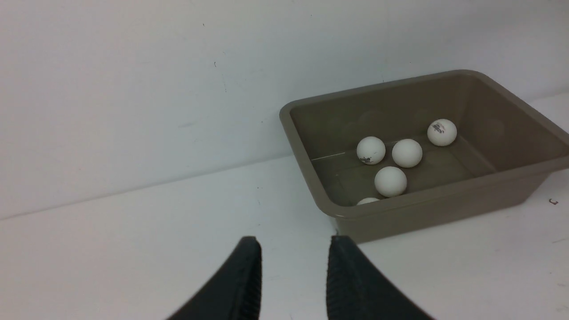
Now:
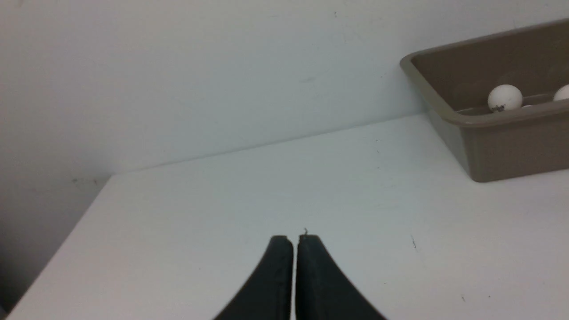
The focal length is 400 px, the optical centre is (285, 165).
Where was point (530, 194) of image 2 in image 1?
[388, 258]
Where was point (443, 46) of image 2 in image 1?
[320, 97]
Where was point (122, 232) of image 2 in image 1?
out of view
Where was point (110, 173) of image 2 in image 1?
out of view
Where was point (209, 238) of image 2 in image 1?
out of view
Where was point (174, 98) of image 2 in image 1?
[25, 146]
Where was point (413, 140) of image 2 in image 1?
[292, 188]
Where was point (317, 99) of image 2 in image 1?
[197, 142]
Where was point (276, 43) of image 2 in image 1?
[149, 90]
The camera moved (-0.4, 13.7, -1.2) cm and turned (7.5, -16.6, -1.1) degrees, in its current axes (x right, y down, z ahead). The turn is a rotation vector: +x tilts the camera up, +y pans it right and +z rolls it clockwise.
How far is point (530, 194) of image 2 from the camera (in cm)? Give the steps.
In image 1: (388, 258)
Lens distortion: small
Corrected for the turn = (388, 258) rotated by (-7.5, 16.6, 1.1) degrees = (531, 336)
Disparity in y = 336 - 194 = 142 px
Pixels from centre = 336 - 165 = 171 px
Depth = (focal length · move down - pixels from centre · move ahead) / disparity = (400 · 13.7 - 171 · (-1.2)) / 142 = (5480 - (-205.2)) / 142 = 5685.2 / 142 = 40.0 cm
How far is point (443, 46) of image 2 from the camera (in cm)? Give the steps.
In image 1: (320, 97)
Lens distortion: small
Corrected for the turn = (320, 97) rotated by (-7.5, 16.6, 1.1) degrees = (443, 149)
Disparity in y = 149 - 46 = 103 px
Pixels from centre = 149 - 165 = -16 px
Depth = (focal length · move down - pixels from centre · move ahead) / disparity = (400 · 13.7 - (-16) · (-1.2)) / 103 = (5480 - 19.2) / 103 = 5460.8 / 103 = 53.0 cm
